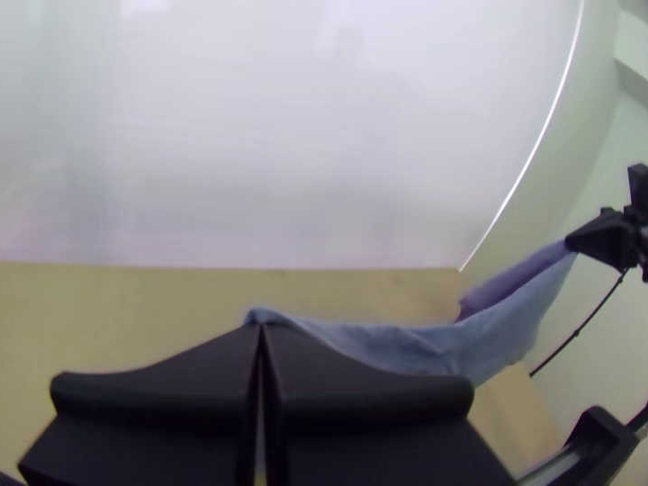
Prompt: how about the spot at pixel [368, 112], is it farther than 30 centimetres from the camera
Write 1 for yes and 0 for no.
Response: 1

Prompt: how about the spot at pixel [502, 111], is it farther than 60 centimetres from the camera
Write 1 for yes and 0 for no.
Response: 1

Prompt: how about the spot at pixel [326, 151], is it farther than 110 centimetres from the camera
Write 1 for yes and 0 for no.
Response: 0

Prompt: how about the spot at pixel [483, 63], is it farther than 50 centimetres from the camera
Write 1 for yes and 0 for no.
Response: 1

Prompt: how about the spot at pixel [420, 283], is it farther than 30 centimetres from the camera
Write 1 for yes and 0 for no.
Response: 1

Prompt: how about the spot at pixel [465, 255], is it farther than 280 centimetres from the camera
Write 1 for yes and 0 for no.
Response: 0

